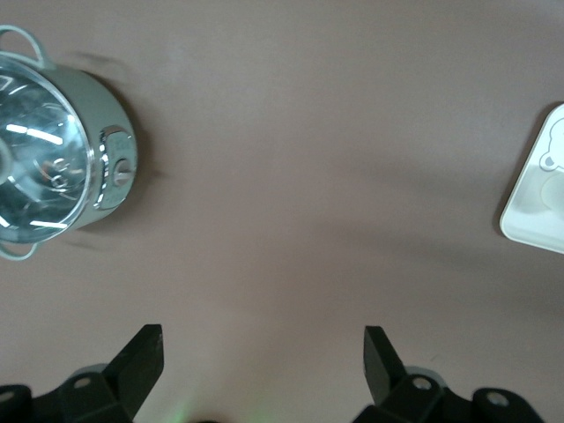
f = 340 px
Operator: Say which is nearer to the lens: the spot at (146, 346) or the spot at (122, 76).
Robot: Looks like the spot at (146, 346).
Operator: Please report the distance between the lens and the pot at (63, 168). Use mm.
Robot: 514 mm, roughly.
Operator: closer to camera: the spot at (375, 65) or the spot at (451, 288)?
Robot: Looks like the spot at (375, 65).
Operator: What distance separates the spot at (249, 207) from the camera in mm?
Robot: It's about 575 mm away.
Operator: What distance is the spot at (211, 123) from the camera at in mm?
Robot: About 542 mm.
Operator: From where this photo was taken, how far away is the spot at (479, 92) in mm?
Robot: Its depth is about 506 mm.
Operator: Between the spot at (211, 123) and the spot at (375, 65), what's the distance in mm?
Robot: Close to 267 mm.
